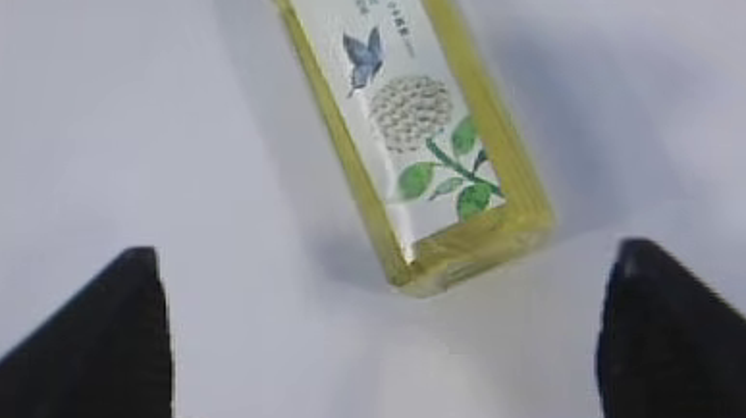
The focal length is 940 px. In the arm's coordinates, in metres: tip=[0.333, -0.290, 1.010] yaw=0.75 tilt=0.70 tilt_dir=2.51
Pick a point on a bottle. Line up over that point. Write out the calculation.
Bottle: at (390, 99)
Going straight down, the gripper lands at: (468, 303)
Error right in the picture ≈ -0.021 m
Error up in the picture ≈ 0.064 m
Picture right, in the arm's axes = (cos(yaw), sin(yaw)) = (cos(0.75), sin(0.75)) = (0.732, 0.682)
Picture up, in the arm's axes = (-sin(yaw), cos(yaw)) = (-0.682, 0.732)
Move = error right * picture right + error up * picture up = -0.021 * (0.732, 0.682) + 0.064 * (-0.682, 0.732) = (-0.059, 0.033) m
Target = tip + move = (0.333, -0.290) + (-0.059, 0.033) = (0.274, -0.257) m
Distance to move = sqrt((-0.059)^2 + 0.033^2) = 0.068 m
Lined up to begin with (within 0.02 m)? 0.068 >= 0.02, so no
